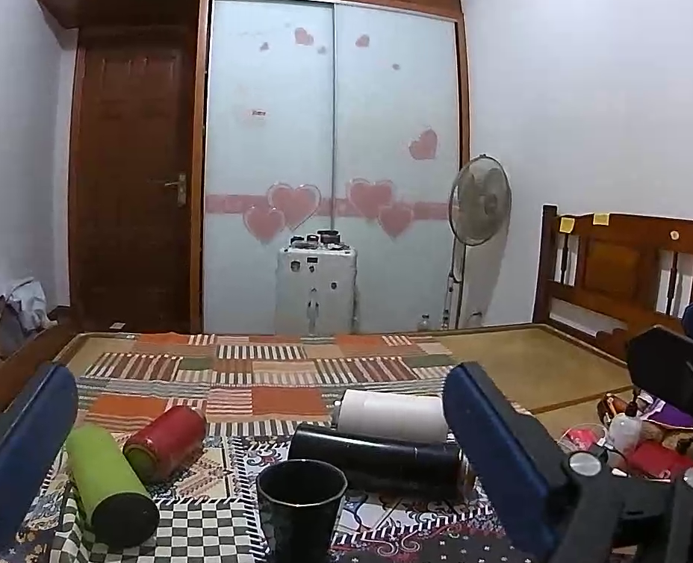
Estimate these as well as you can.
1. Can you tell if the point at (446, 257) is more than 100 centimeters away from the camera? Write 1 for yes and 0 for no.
1
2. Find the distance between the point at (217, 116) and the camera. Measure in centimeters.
approx. 223.4 centimeters
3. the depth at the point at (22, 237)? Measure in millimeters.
approx. 2066 millimeters
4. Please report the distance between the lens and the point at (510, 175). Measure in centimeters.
approx. 221.1 centimeters
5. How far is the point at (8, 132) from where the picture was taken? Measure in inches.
approx. 70.2 inches
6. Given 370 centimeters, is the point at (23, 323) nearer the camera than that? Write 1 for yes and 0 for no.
1
